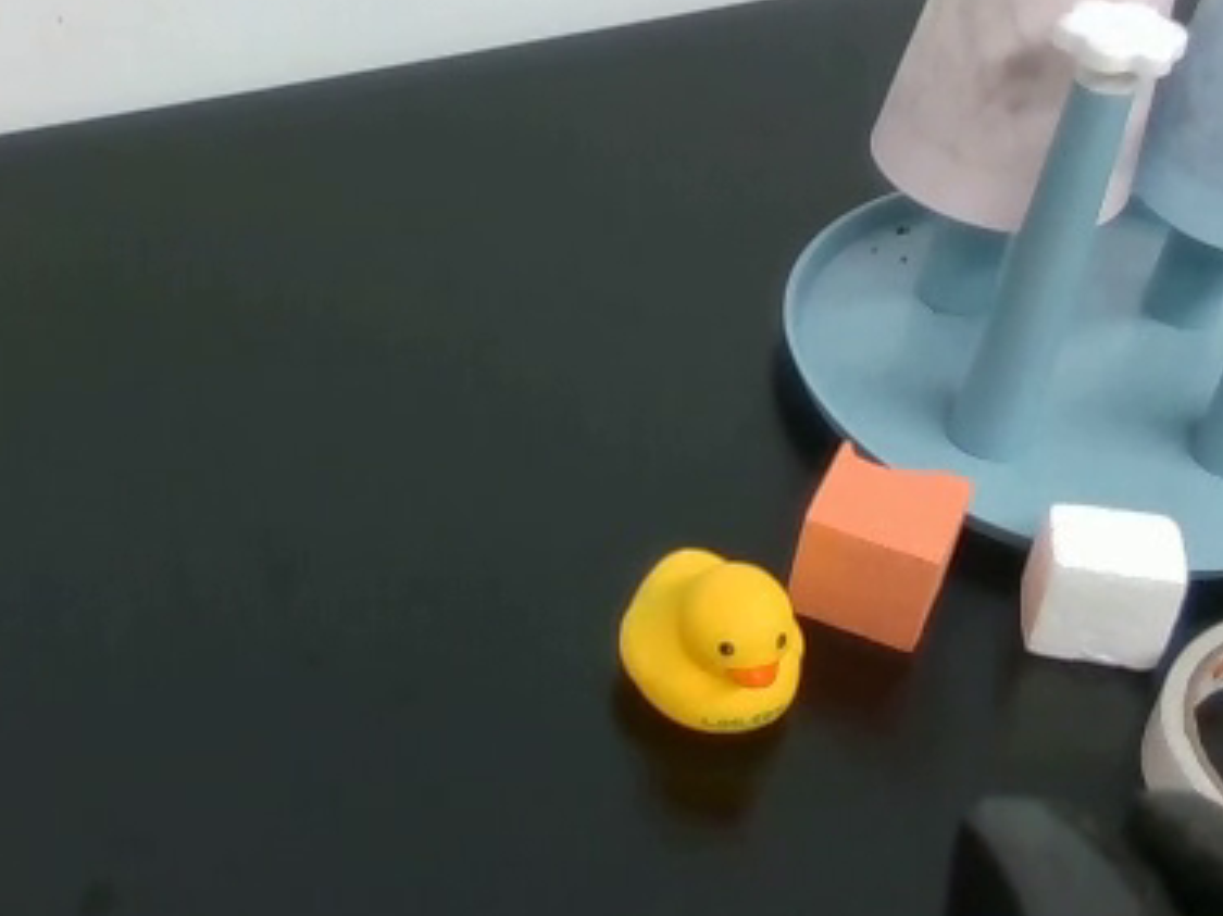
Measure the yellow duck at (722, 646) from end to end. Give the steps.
Real span ≈ 4.6 cm
Edges: (624, 616), (795, 669)
Apparent span = √((795 − 624)² + (669 − 616)²) = 179 px
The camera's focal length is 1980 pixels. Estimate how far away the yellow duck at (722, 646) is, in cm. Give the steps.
Depth = focal length × real span ÷ apparent span = 1980 × 4.6 ÷ 179 = 50.9 cm
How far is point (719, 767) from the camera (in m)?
0.514
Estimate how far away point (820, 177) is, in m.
0.747
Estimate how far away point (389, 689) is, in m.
0.527
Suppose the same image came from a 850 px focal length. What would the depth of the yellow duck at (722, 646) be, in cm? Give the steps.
Depth = focal length × real span ÷ apparent span = 850 × 4.6 ÷ 179 = 21.8 cm
